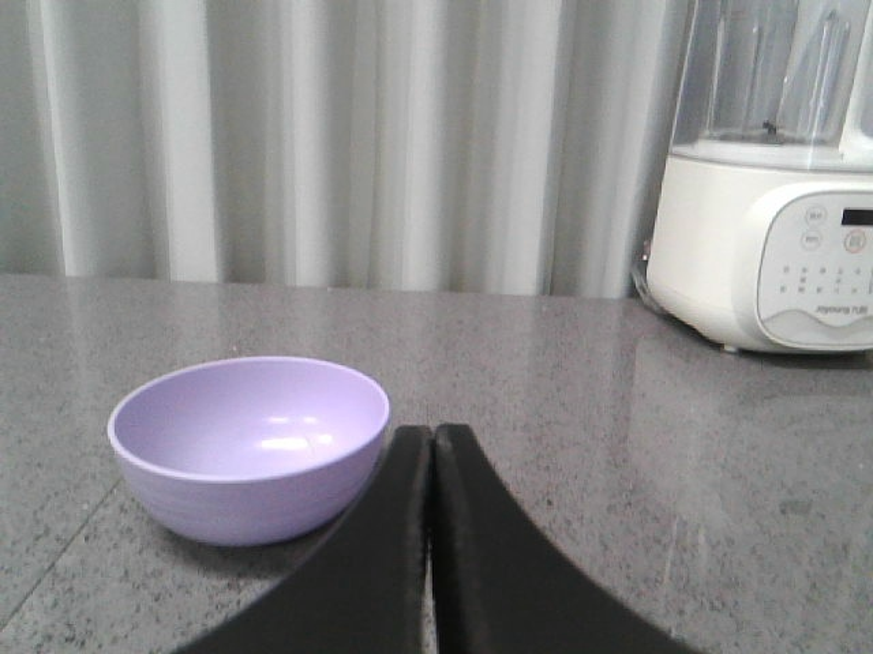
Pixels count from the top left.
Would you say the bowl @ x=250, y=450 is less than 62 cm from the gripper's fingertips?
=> Yes.
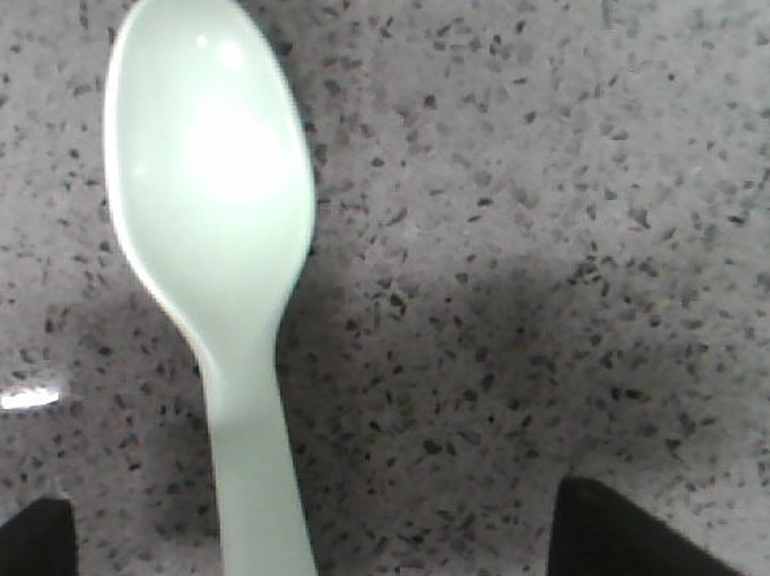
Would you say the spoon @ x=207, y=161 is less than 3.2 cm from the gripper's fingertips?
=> No.
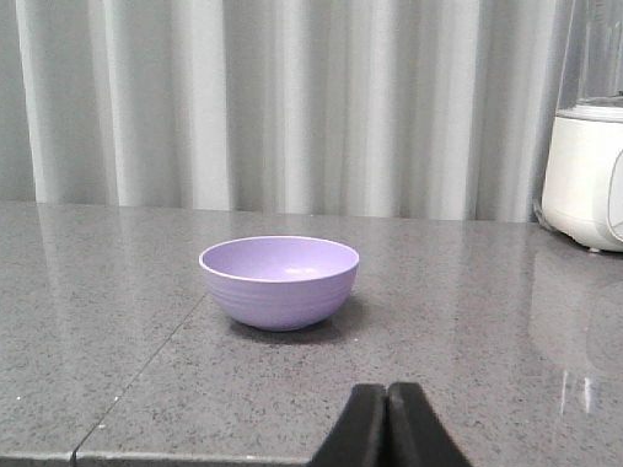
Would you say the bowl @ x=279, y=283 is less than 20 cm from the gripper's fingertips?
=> No.
